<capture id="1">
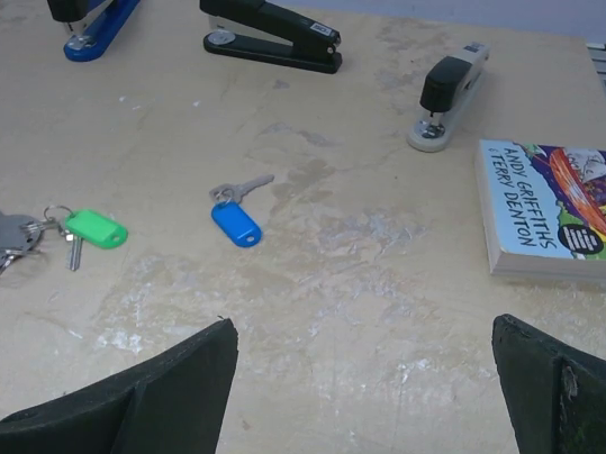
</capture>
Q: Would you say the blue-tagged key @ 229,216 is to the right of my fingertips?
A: No
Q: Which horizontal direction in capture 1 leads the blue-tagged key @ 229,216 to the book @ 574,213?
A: right
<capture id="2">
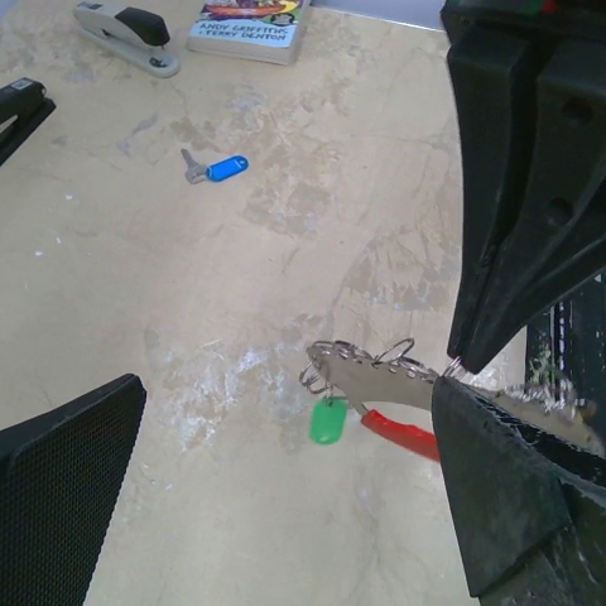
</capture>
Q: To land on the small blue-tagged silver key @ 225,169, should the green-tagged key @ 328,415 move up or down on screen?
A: up
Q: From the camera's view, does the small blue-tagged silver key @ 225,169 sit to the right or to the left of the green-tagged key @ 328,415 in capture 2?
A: left
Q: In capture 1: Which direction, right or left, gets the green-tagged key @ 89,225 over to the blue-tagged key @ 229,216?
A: right
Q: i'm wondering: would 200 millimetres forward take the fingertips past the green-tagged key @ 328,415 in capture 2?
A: Yes
